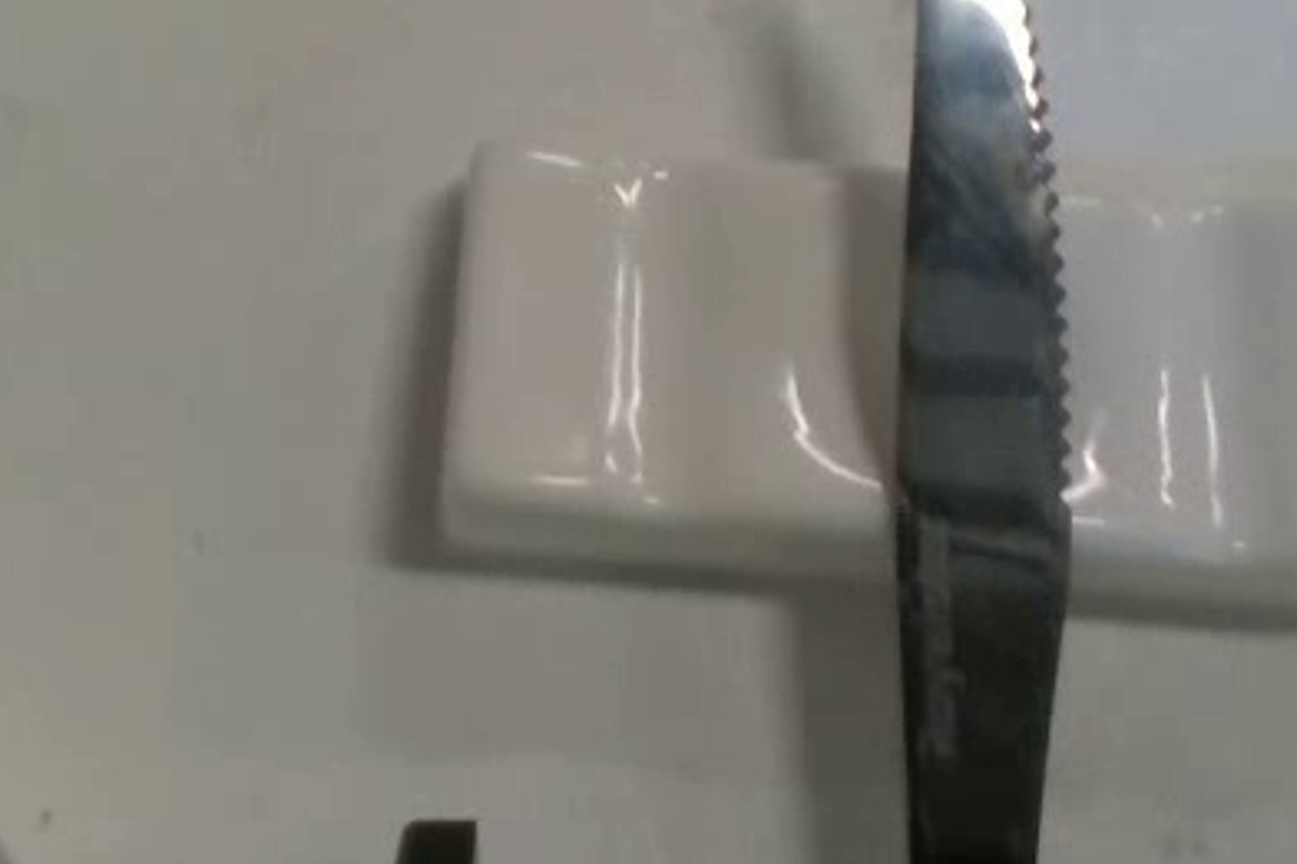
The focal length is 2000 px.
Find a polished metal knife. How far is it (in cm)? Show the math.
Position in the image: (984, 521)
Opposite edges: (898, 493), (1063, 493)
Apparent span = 1063 - 898 = 165 px
Actual span: about 1.6 cm
Depth = focal length * actual span / apparent span = 2000 * 1.6 / 165 = 19.4 cm
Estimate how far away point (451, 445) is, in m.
0.196
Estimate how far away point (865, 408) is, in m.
0.200
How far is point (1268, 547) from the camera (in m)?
0.199
